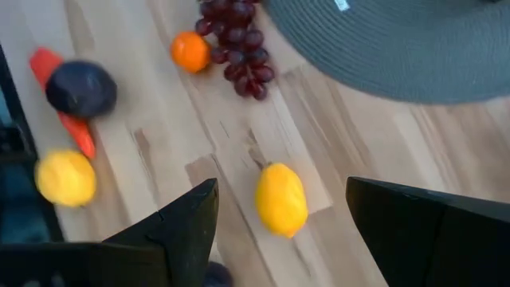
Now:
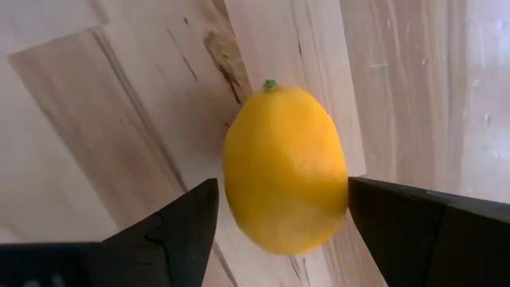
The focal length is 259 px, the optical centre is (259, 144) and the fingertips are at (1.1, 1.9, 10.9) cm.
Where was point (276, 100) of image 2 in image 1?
[270, 167]
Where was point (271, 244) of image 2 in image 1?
[274, 227]
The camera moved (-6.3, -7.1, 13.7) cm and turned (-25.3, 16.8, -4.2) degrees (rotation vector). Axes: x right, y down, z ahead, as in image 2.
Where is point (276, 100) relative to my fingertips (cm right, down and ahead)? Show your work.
Same point in image 1: (270, 167)
Lens distortion: small
Corrected for the turn = (270, 167) rotated by (25.3, -16.8, 4.2) degrees = (192, 44)
Parallax in x = 192 - 276 = -84 px
Pixels from centre = 192 - 259 = -67 px
Depth = (focal length * move right - pixels from centre * move ahead) / parallax = (259 * (-6.3) - (-67) * 13.7) / (-84) = (-1631.7 - (-917.9)) / (-84) = -713.8 / (-84) = 8.5 cm
Right of the camera = (x - centre x) * depth / focal length = (276 - 259) * 8.5 / 259 = 0.6 cm
Down from the camera = (y - centre y) * depth / focal length = (100 - 144) * 8.5 / 259 = -1.4 cm
Offset = (right, down, depth) - fingertips = (0.6, -1.4, 8.5) - (1.1, 1.9, 10.9) = (-0.5, -3.3, -2.4) cm
Between the fingers? no
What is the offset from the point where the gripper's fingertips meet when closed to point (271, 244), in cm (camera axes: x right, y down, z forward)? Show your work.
Same point in image 1: (274, 227)
Lens distortion: small
Corrected for the turn = (274, 227) rotated by (25.3, -16.8, 4.2) degrees = (195, 108)
Parallax in y = 108 - 244 = -136 px
Pixels from centre = 108 - 144 = -36 px
Depth = (focal length * move down - pixels from centre * move ahead) / parallax = (259 * (-7.1) - (-36) * 13.7) / (-136) = (-1838.9 - (-493.2)) / (-136) = -1345.7 / (-136) = 9.9 cm
Right of the camera = (x - centre x) * depth / focal length = (271 - 259) * 9.9 / 259 = 0.5 cm
Down from the camera = (y - centre y) * depth / focal length = (244 - 144) * 9.9 / 259 = 3.8 cm
Offset = (right, down, depth) - fingertips = (0.5, 3.8, 9.9) - (1.1, 1.9, 10.9) = (-0.6, 1.9, -1.0) cm
Between the fingers? maybe
